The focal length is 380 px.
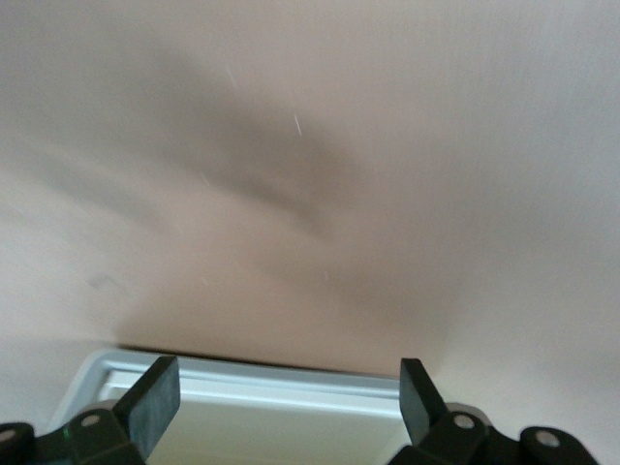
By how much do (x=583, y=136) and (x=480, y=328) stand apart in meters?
0.150

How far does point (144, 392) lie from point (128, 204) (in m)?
0.124

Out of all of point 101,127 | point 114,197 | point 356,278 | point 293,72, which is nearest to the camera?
point 293,72

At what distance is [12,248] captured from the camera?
242mm

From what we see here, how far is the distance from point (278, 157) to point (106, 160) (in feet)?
0.297

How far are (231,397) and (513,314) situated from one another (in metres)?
0.221

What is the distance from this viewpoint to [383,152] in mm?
182

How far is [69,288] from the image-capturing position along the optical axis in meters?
0.266

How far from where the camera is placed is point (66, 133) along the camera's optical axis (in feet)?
0.606

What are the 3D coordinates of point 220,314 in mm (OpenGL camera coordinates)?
(-68, -57, -277)

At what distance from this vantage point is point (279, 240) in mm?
224

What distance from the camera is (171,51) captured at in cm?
15.7

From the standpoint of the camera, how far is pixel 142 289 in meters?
0.262

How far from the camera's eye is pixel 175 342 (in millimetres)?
305

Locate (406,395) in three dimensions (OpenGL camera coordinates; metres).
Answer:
(0.034, -0.059, -0.138)

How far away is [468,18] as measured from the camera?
142 mm

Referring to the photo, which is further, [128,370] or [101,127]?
[128,370]

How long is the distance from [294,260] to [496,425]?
0.974ft

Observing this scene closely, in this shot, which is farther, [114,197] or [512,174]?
[114,197]

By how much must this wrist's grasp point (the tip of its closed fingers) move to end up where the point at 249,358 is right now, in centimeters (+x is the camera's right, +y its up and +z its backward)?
(-4.3, -4.0, -15.1)

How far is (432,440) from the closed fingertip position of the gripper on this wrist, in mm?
80

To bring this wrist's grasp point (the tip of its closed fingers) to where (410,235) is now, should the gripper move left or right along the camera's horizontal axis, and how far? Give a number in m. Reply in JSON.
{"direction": "right", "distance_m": 0.066}

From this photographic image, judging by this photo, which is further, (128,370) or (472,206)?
(128,370)

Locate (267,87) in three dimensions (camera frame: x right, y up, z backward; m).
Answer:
(-0.020, 0.065, -0.164)

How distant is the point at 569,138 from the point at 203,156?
17.4cm

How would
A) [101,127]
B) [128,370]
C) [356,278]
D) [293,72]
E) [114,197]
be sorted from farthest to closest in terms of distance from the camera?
[128,370], [356,278], [114,197], [101,127], [293,72]

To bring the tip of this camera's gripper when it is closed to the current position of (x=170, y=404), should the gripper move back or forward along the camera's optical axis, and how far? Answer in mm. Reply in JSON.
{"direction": "back", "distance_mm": 21}
